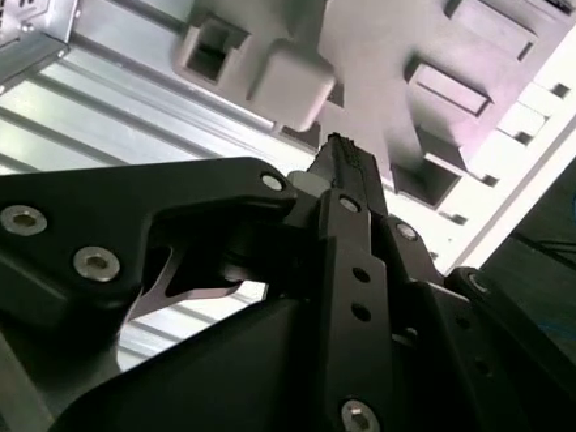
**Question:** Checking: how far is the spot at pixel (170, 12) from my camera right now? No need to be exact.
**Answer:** 0.34 meters

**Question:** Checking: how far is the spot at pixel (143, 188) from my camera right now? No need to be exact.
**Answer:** 0.10 meters

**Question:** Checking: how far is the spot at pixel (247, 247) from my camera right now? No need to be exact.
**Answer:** 0.11 meters

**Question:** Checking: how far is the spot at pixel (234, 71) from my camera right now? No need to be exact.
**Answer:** 0.34 meters

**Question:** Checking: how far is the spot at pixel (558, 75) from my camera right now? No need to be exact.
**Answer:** 0.33 meters

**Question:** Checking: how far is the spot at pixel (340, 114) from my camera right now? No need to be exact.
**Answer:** 0.35 meters

